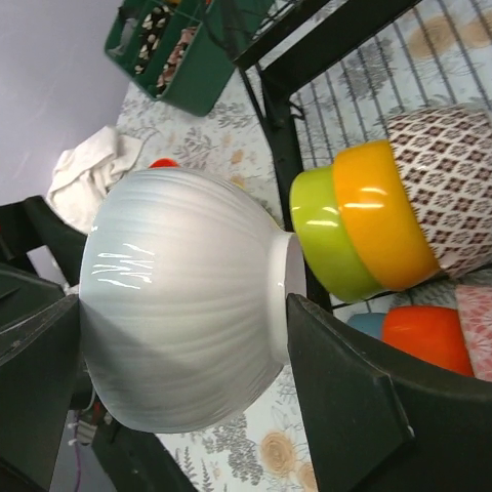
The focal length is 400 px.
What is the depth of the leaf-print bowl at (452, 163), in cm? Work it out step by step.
True size ≈ 9.7 cm
Opposite edges: (428, 107), (491, 260)
Size in pixels = √((491 - 428)² + (260 - 107)²) = 165 px
Distance from the camera = focal length × true size / size in pixels = 400 × 9.7 / 165 = 23.5 cm
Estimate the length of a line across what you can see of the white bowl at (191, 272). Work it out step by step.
True size ≈ 9.9 cm
Opposite edges: (156, 432), (217, 178)
Size in pixels = √((217 - 156)² + (432 - 178)²) = 261 px
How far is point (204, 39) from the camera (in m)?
0.509
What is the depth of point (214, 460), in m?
0.451
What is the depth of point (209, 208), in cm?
14.1
